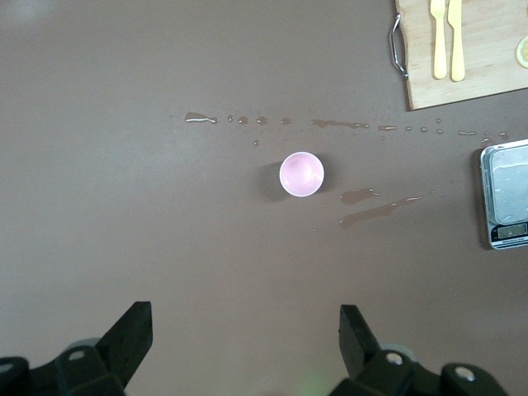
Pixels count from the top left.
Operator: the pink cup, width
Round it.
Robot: 8 cm.
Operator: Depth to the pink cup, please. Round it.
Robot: 61 cm.
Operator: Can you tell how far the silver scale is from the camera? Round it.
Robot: 58 cm.
